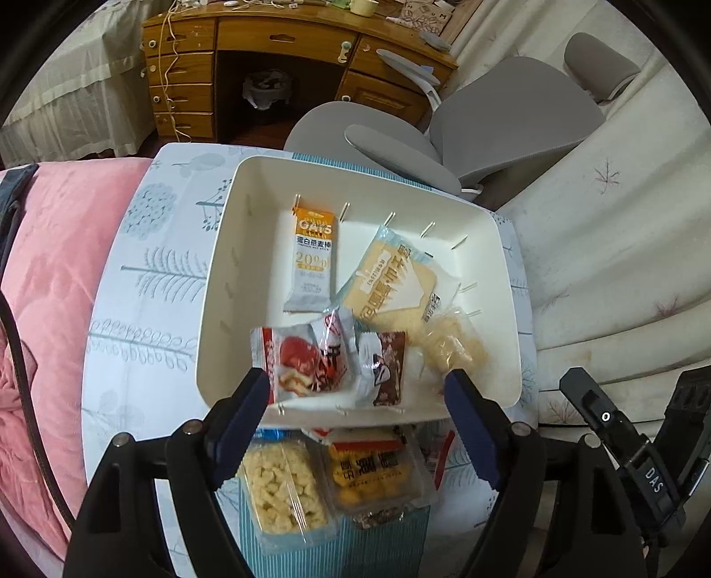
Depth reading at the red-and-white pack at [306, 359]? In cm, please.
Answer: about 22.3 centimeters
Which of the brown chocolate pack at [383, 370] and the grey chair at [489, 124] is at the greater distance from the camera?
Answer: the grey chair
What's the grasp width for the yellow cracker pack at [392, 284]? In cm, please.
Answer: about 10.6 centimeters
How much jaw opening does the oat bar at [313, 262] require? In cm, please.
Answer: about 4.2 centimeters
Need the farther of the yellow cracker pack at [392, 284] and the white bin at [213, 284] from the camera.
Answer: the yellow cracker pack
